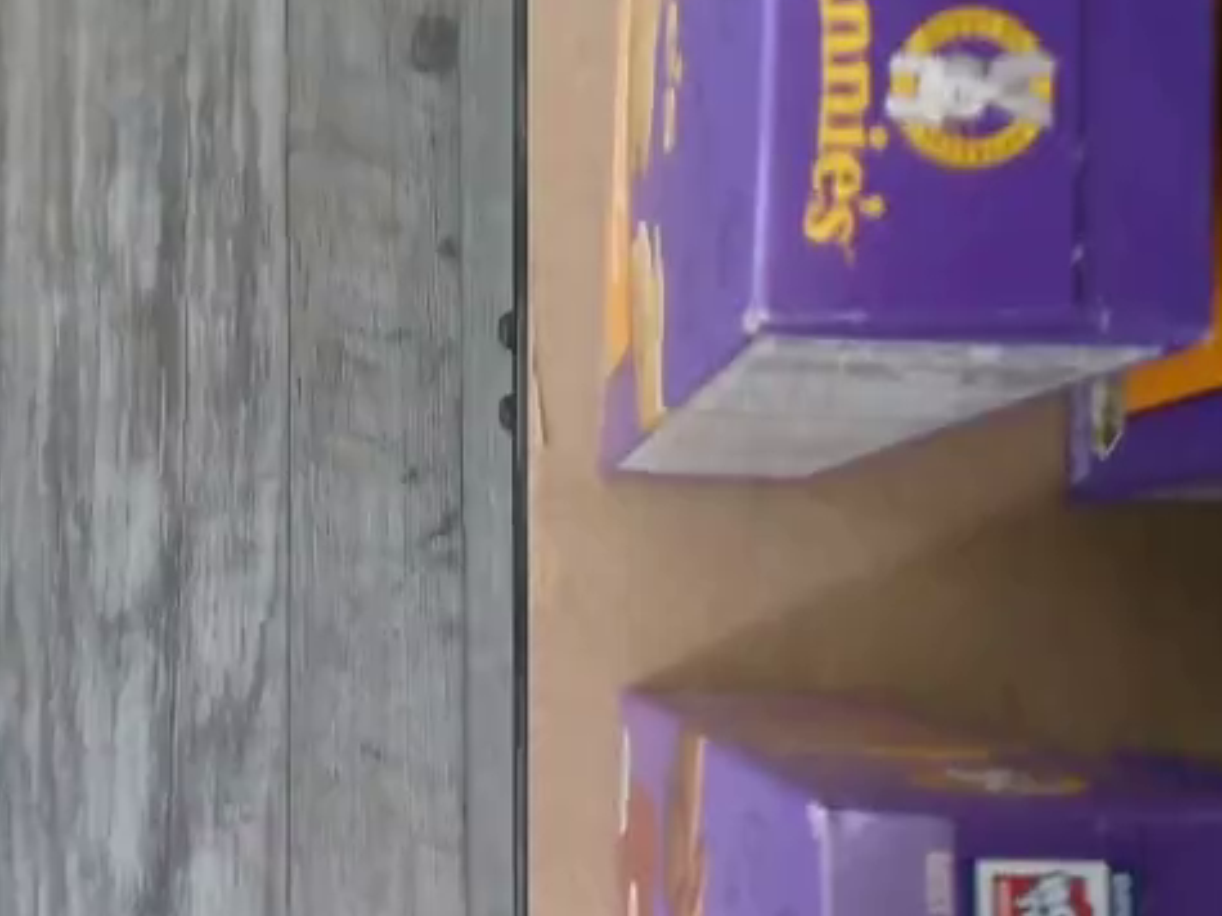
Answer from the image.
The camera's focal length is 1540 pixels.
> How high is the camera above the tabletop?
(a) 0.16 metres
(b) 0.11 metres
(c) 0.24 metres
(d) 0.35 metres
(d) 0.35 metres
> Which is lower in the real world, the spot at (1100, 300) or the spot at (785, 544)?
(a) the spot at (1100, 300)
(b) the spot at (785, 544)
(b) the spot at (785, 544)
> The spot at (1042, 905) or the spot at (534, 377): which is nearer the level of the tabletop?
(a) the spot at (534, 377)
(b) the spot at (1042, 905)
(a) the spot at (534, 377)
